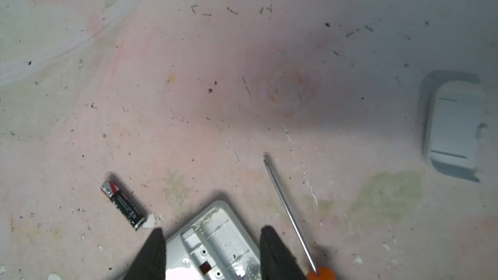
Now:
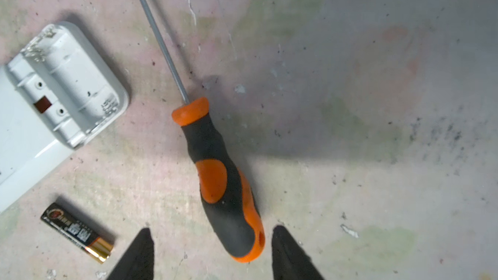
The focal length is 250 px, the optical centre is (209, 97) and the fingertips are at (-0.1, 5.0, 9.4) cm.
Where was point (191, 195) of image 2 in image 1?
out of view
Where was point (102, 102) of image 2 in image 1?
[245, 264]
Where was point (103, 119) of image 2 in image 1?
out of view
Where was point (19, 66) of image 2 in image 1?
[191, 237]
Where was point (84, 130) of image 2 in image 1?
out of view
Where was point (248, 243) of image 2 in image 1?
out of view
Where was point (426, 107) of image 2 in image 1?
out of view
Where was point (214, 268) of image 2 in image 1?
out of view
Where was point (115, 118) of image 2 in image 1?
[256, 279]
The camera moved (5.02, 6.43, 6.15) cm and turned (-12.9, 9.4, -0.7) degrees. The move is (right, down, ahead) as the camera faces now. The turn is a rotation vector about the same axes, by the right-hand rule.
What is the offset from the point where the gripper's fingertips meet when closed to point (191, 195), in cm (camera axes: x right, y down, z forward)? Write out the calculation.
In image 1: out of view, so can't triangulate
Depth by eye: about 14.4 cm
Right of the camera: about -1.1 cm
Down from the camera: about 5.3 cm
Offset = (right, down, depth) - fingertips = (-1.1, 5.3, 14.4) - (-0.1, 5.0, 9.4) = (-1.0, 0.3, 5.0) cm
Between the fingers? no
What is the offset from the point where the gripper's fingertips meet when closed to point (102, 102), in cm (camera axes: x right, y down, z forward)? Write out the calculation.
In image 1: (245, 264)
Lens distortion: small
Without the rotation = (245, 264) rotated by (12.9, -9.4, 0.7) degrees = (200, 191)
Disparity in x = 200 - 102 = 98 px
Pixels from centre = 200 - 209 = -9 px
Depth = (focal length * move right - pixels from centre * move ahead) / disparity = (250 * 5.02 - (-9) * 6.15) / 98 = (1255 - (-55.35)) / 98 = 1310.35 / 98 = 13.4 cm
Right of the camera = (x - centre x) * depth / focal length = (102 - 209) * 13.4 / 250 = -5.7 cm
Down from the camera = (y - centre y) * depth / focal length = (102 - 97) * 13.4 / 250 = 0.3 cm
Offset = (right, down, depth) - fingertips = (-5.7, 0.3, 13.4) - (-0.1, 5.0, 9.4) = (-5.6, -4.7, 4.0) cm
Between the fingers? no
